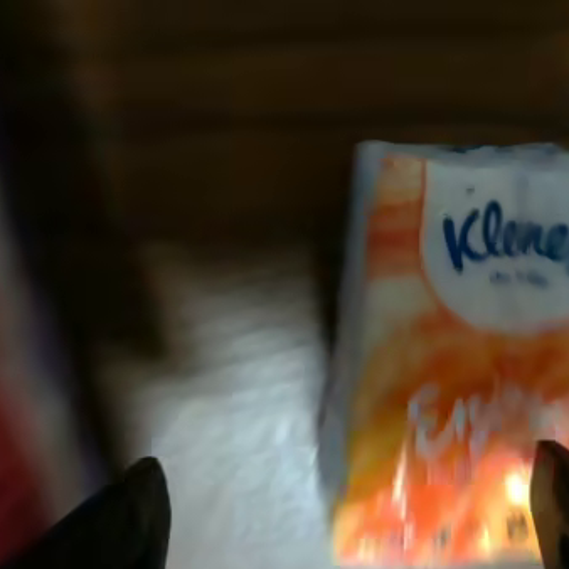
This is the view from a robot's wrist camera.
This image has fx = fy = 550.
Prompt: Lateral offset direction of the orange pack at pixel (510, 246) relative to the TCP: left or right?
Response: right

Prompt: Looking at the wrist camera feed, what's the up/down separation between the orange pack at pixel (510, 246) and the gripper's pointing line? No need to be exact.
Response: 0.04 m up

Prompt: Question for the scene: gripper goes 0.03 m ahead in its facing direction — is the orange pack at pixel (510, 246) still beyond it? Answer yes or no.
Response: no

